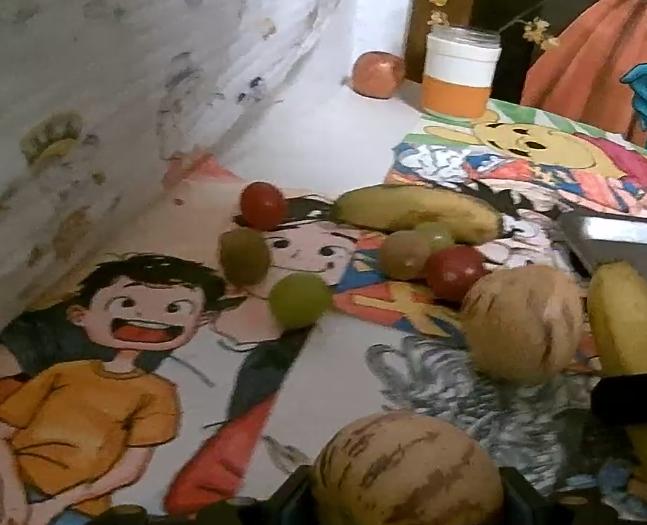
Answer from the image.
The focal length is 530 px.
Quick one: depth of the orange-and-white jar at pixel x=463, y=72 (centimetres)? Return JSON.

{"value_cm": 55.1}

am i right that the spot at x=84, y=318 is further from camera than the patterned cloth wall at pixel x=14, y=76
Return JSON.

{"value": true}

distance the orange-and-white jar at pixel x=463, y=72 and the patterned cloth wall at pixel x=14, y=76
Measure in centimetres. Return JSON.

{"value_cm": 49.1}

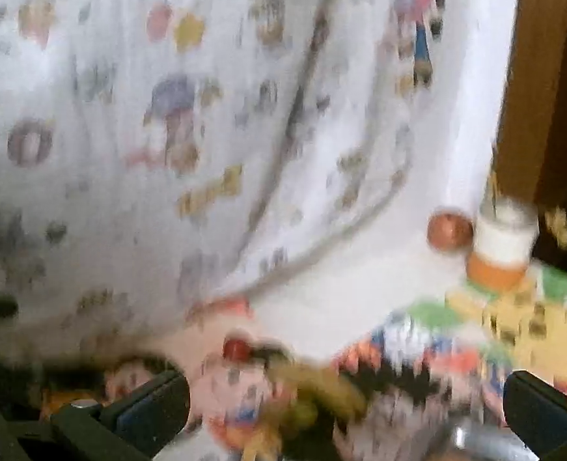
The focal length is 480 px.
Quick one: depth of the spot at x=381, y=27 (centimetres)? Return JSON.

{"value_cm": 49.6}

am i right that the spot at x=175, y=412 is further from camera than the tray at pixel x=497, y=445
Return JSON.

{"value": false}

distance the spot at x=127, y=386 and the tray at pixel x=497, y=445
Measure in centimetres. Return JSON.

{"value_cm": 34.8}

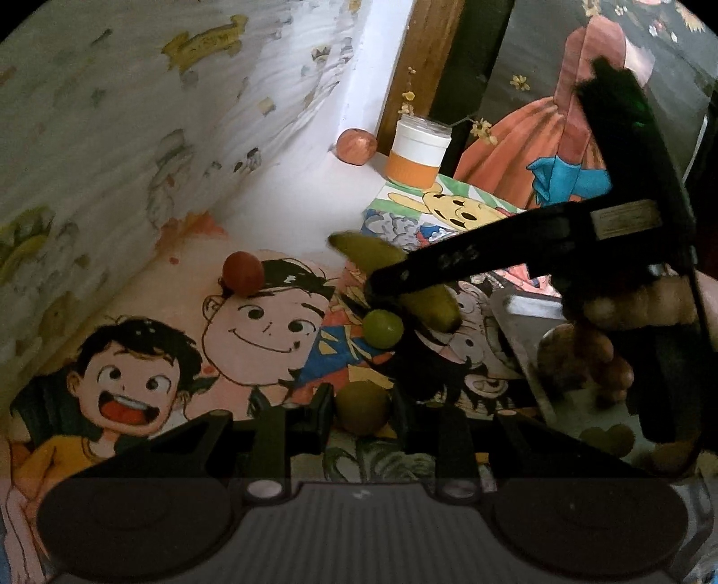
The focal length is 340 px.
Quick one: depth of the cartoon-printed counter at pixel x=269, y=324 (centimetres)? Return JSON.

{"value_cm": 20.8}

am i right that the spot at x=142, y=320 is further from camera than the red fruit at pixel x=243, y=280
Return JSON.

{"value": false}

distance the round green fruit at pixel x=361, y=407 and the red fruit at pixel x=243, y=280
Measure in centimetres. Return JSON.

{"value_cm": 11.9}

